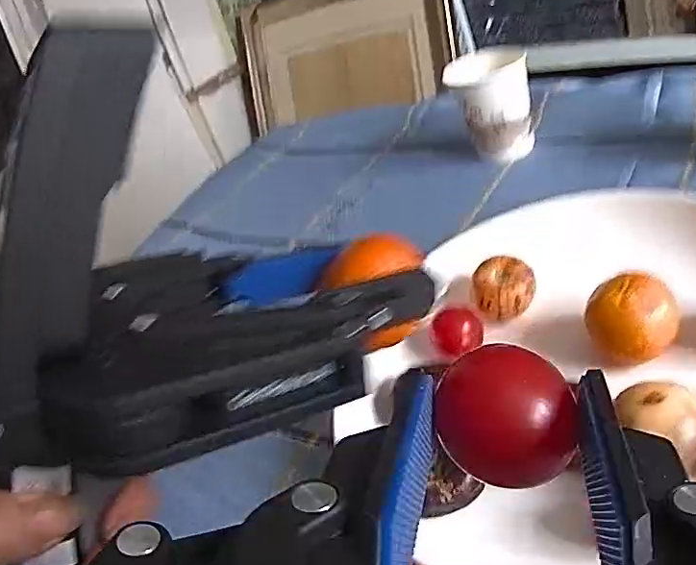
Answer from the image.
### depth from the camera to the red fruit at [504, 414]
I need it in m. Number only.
0.111

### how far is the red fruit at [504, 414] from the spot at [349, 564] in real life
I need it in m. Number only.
0.050

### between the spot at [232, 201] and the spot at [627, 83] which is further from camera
spot at [232, 201]

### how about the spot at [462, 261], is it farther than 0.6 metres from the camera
no

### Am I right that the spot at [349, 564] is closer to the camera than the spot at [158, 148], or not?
yes

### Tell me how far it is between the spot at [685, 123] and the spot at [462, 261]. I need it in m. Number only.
0.257

